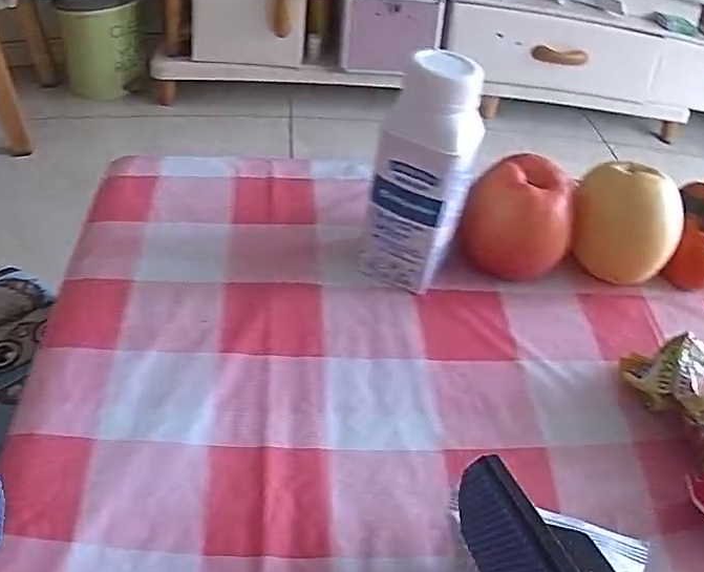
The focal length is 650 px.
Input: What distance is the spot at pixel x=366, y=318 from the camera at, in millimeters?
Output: 366 millimeters
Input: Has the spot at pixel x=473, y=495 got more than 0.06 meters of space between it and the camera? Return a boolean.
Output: true
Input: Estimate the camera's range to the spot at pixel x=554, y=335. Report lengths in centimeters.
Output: 37.3 centimeters
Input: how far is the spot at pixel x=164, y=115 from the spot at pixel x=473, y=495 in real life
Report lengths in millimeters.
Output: 1417 millimeters
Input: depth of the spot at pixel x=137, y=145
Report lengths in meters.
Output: 1.296 meters
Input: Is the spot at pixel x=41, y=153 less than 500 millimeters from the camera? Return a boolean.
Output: false
